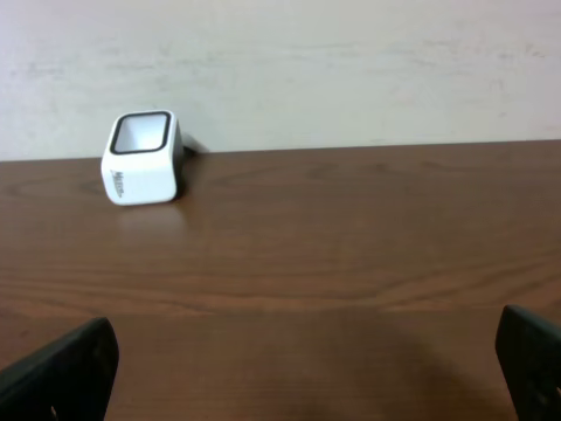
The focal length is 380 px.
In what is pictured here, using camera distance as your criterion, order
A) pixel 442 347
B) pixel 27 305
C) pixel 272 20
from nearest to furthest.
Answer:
pixel 442 347, pixel 27 305, pixel 272 20

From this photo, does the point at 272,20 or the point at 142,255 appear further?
the point at 272,20

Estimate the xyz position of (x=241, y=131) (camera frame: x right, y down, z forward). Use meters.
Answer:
(-0.061, -0.126, 0.609)

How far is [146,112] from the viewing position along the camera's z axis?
1.747ft

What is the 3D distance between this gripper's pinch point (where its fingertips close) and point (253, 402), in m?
0.186

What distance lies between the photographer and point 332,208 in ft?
1.484

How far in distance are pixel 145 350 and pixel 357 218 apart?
9.98 inches

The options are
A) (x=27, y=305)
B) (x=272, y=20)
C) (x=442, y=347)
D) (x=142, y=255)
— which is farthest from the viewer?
(x=272, y=20)

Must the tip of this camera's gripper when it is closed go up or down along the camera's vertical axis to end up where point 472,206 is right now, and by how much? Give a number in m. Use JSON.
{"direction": "up", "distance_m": 0.039}

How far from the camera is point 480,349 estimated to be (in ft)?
0.884

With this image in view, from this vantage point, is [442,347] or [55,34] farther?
[55,34]

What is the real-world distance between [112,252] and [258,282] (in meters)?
0.173

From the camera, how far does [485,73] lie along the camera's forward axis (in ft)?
1.767

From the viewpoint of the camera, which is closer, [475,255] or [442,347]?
[442,347]

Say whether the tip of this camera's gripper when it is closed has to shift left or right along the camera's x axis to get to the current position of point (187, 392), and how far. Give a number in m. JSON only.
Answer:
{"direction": "left", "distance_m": 0.068}

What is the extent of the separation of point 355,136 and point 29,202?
18.86 inches

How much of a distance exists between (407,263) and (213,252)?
196 mm

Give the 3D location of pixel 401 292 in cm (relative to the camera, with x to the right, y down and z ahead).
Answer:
(10.5, 7.1, 32.4)

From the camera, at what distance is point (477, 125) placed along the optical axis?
580 millimetres

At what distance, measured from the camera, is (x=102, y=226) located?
462 millimetres

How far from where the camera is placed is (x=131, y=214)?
47.8 centimetres

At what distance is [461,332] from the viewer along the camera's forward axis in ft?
0.932

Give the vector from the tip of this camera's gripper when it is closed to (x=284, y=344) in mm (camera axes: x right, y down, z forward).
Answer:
(-1, 68, 196)

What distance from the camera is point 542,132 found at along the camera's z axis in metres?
0.579

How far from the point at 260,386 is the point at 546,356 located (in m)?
0.220

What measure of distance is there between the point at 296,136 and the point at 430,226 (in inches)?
11.01

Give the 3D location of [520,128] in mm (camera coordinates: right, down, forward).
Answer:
(381, -131, 578)
